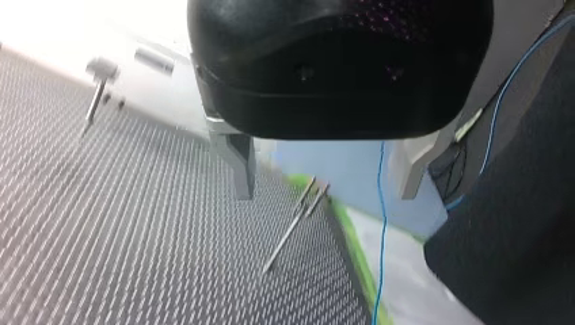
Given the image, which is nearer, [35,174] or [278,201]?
[35,174]

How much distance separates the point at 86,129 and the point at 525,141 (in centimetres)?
95.2

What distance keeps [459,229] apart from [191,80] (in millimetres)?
919

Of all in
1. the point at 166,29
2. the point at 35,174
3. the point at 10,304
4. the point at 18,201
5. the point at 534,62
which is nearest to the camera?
the point at 10,304

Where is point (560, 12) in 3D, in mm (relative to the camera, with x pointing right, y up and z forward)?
(845, 513, 1294)

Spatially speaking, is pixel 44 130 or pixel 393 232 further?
pixel 393 232

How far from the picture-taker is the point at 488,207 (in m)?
1.009

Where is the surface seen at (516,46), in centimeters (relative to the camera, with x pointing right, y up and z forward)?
(73.3, 42.2, 135.4)

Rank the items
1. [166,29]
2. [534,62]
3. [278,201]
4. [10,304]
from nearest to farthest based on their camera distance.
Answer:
[10,304]
[278,201]
[534,62]
[166,29]

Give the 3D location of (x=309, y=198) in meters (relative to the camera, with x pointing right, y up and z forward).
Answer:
(0.042, -0.055, 0.978)

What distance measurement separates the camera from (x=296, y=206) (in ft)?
2.952

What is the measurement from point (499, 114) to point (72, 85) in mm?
1248

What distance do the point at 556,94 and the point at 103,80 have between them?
3.166 ft

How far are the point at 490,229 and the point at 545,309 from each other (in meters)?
0.202

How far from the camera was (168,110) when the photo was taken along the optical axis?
137.1cm

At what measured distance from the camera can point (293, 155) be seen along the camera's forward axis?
1190 mm

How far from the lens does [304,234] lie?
80.9 cm

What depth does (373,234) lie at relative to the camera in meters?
1.001

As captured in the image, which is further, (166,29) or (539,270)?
(166,29)

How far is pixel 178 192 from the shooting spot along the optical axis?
70.3 centimetres

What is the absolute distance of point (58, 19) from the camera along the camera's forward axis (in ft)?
3.943

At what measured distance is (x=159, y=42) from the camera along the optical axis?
50.55 inches

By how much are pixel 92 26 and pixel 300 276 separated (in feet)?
3.333
